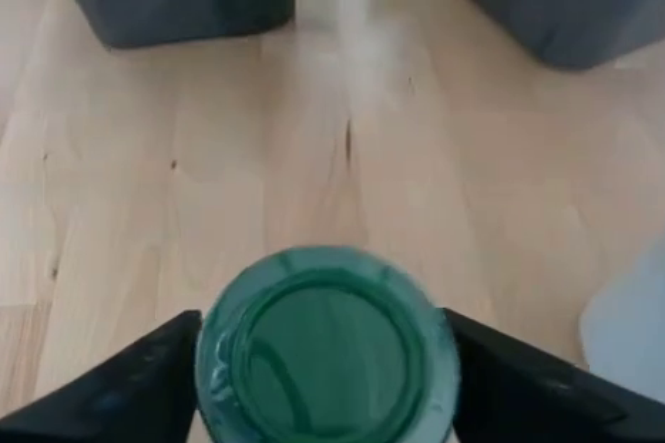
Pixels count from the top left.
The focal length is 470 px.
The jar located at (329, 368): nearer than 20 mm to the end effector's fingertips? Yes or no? no
